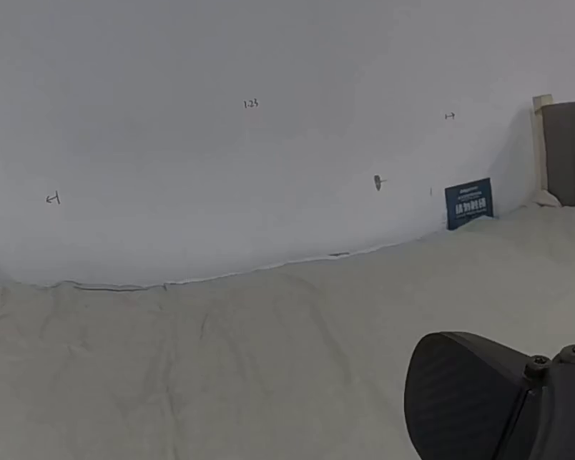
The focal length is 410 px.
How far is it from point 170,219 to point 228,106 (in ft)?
1.219

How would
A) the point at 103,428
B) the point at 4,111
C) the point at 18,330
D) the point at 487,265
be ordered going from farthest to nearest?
the point at 4,111, the point at 487,265, the point at 18,330, the point at 103,428

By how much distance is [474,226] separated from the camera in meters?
1.181

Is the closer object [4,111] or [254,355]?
[254,355]

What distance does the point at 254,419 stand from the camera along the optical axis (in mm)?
520

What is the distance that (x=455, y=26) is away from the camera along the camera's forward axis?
1151 mm

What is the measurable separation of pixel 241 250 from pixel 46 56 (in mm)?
848

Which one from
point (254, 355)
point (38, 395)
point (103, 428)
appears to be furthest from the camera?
point (254, 355)

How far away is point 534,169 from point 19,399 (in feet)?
5.074

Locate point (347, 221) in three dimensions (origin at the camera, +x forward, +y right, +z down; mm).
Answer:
(1230, 179, -22)

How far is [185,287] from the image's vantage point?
3.437ft

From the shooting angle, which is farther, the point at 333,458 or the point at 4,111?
the point at 4,111

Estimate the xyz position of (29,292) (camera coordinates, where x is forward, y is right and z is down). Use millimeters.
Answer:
(987, -699, 210)

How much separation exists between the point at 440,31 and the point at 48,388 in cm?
136.5

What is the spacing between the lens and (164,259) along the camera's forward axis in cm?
118.4

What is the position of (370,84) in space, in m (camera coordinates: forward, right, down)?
(1.153, 0.258, -0.414)

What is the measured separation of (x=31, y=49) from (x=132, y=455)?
116.4cm

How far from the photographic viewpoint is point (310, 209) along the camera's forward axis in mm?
1207

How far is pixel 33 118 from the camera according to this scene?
3.415ft

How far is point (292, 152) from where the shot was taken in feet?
3.820

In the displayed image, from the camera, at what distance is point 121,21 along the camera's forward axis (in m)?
1.010

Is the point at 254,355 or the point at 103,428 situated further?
the point at 254,355

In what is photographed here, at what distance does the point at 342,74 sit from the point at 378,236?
49.4 cm
